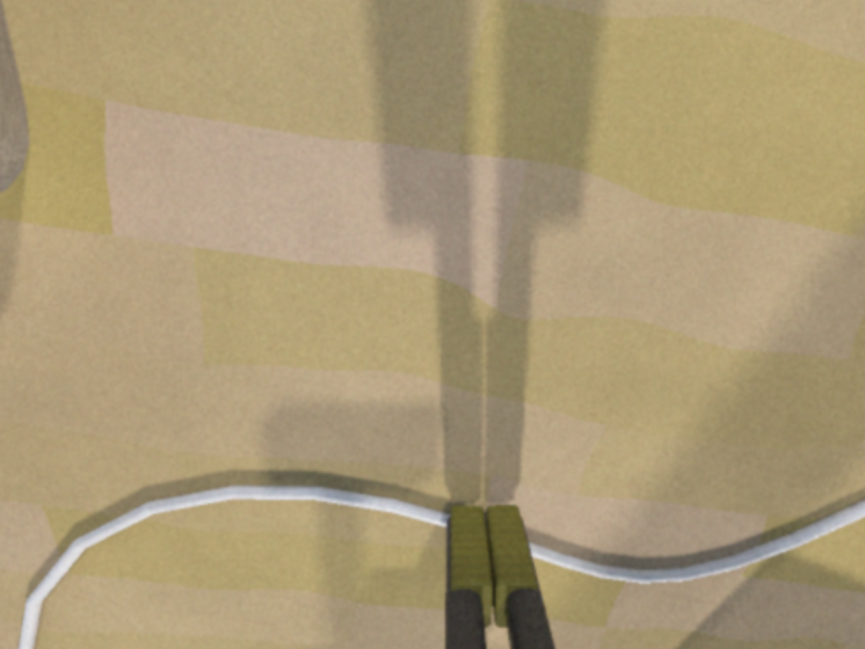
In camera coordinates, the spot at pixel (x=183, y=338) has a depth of 0.104 m.
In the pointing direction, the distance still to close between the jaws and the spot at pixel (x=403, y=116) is 0.008 m.
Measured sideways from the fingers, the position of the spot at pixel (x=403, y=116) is 0.022 m to the left.
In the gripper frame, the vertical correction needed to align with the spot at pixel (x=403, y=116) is 0.113 m up.
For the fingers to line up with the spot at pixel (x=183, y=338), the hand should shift 0.086 m to the left.
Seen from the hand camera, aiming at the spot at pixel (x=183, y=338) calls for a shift up.
